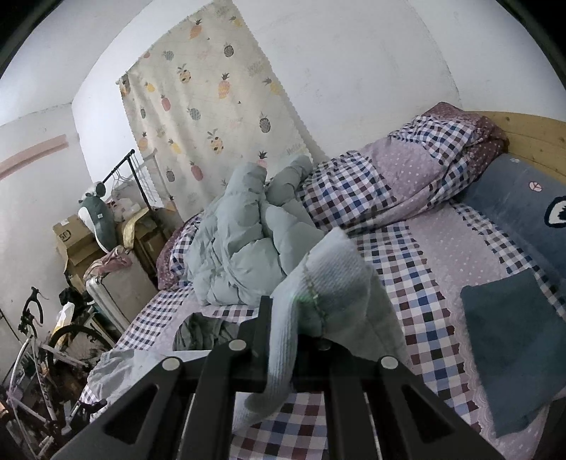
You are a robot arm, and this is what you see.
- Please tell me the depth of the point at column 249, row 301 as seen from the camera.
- 64.2 centimeters
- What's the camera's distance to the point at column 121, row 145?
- 139.0 centimeters
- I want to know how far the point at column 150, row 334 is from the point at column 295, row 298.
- 91.7 centimeters
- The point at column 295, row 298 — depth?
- 8.8 centimeters
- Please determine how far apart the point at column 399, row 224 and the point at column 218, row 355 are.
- 84.8 centimeters
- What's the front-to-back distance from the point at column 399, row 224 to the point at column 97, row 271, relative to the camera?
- 28.1 centimeters
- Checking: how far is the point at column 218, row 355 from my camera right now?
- 7.1 centimeters
